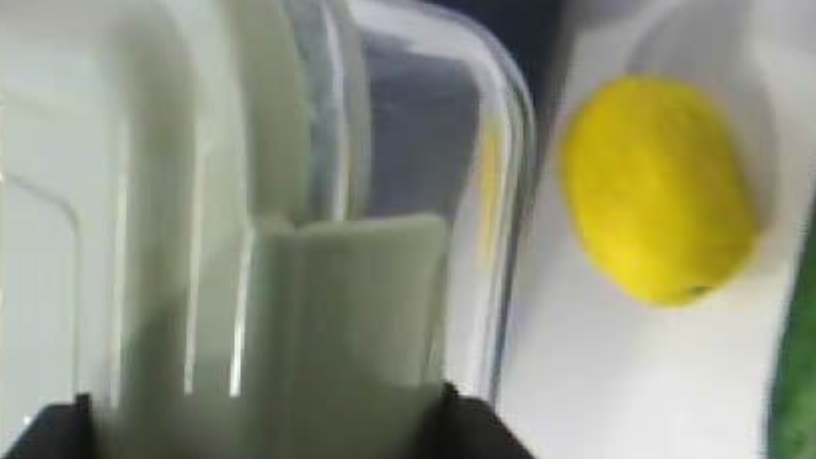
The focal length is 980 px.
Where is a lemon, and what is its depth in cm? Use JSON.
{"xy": [652, 179], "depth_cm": 27.8}
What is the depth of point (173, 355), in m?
0.098
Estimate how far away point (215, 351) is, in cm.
9.5
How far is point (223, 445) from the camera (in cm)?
9.6
